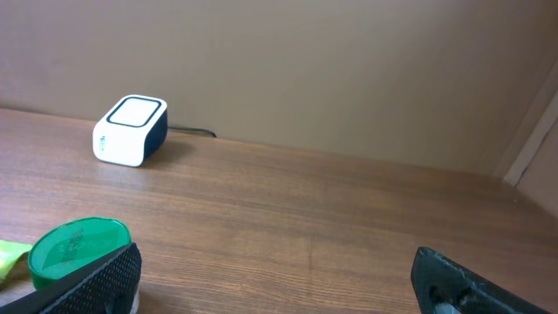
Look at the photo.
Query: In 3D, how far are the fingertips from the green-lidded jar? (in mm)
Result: ~196 millimeters
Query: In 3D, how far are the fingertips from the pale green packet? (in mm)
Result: ~311 millimeters
